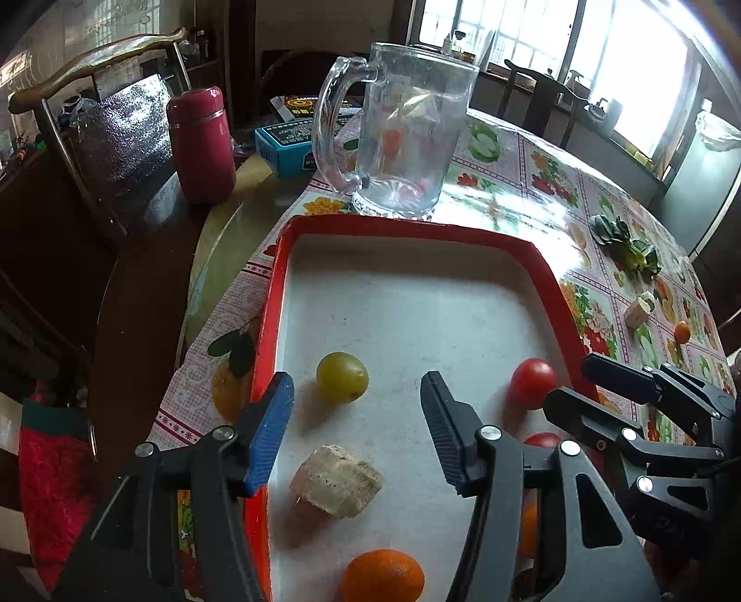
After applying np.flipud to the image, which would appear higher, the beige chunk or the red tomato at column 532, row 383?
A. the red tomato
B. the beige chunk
B.

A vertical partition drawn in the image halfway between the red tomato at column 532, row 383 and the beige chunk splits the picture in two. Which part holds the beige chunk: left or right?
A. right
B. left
B.

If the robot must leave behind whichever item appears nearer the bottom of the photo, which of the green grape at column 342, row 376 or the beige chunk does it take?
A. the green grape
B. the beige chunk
A.

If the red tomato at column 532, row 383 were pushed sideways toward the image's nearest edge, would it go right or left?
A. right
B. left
A.

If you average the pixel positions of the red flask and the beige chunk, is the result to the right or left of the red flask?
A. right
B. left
A.

